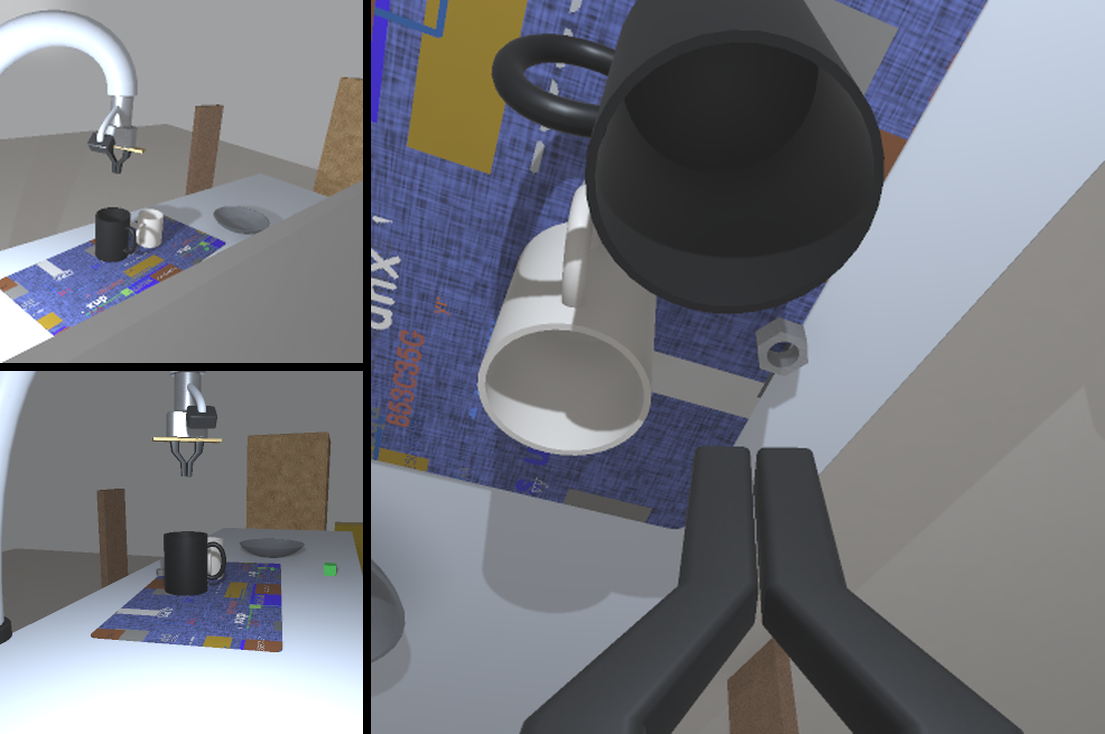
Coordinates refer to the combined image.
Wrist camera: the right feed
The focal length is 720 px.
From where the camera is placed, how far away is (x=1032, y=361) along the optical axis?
158.7 centimetres

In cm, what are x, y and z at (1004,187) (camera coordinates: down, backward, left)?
(-8.4, -34.5, -12.5)

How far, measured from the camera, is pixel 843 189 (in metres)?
0.245

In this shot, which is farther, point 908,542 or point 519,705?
point 908,542

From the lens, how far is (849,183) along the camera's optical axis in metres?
0.241

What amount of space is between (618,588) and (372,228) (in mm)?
309

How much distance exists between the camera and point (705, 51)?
0.956 feet

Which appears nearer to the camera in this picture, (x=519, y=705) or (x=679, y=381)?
(x=679, y=381)

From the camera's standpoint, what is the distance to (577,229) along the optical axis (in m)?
0.268

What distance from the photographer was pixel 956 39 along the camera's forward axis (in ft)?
0.985

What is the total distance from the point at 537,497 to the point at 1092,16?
0.386 metres

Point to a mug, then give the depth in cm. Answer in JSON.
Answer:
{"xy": [715, 147], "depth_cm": 31.6}

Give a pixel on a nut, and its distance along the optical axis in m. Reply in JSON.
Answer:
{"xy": [787, 356], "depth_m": 0.389}

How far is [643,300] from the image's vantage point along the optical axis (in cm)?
32.0

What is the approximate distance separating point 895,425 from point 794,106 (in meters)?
1.435

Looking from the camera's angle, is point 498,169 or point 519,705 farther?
point 519,705

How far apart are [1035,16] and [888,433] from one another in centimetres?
144.6

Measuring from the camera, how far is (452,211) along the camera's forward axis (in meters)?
0.330

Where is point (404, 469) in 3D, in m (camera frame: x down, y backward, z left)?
(0.063, -0.435, 0.208)
